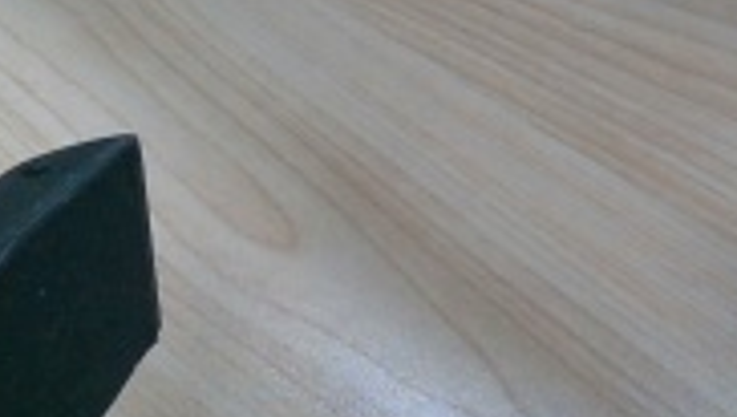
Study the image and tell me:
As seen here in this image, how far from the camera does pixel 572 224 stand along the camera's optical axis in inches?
4.82

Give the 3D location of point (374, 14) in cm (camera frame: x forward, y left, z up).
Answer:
(14.8, -0.1, 3.3)

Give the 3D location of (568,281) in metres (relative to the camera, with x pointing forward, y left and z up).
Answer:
(0.117, -0.027, -0.010)

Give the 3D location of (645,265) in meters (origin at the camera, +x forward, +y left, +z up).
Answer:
(0.119, -0.038, -0.008)

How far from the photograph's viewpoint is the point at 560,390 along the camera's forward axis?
0.354 feet

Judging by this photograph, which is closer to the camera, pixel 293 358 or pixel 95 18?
pixel 293 358

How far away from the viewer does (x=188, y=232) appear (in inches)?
4.76

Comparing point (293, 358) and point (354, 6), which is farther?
point (354, 6)

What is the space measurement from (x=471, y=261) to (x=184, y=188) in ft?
0.133

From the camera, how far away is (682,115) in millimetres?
136

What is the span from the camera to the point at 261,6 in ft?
0.488

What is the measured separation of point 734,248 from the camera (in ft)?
0.395

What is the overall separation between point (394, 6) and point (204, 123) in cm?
4.0

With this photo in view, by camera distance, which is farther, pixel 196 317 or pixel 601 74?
pixel 601 74

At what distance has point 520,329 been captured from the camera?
0.113 metres

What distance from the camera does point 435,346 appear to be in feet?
0.364

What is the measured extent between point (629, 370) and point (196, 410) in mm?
52

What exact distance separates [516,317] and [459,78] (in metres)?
0.043

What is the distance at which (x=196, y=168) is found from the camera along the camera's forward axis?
12.7 centimetres
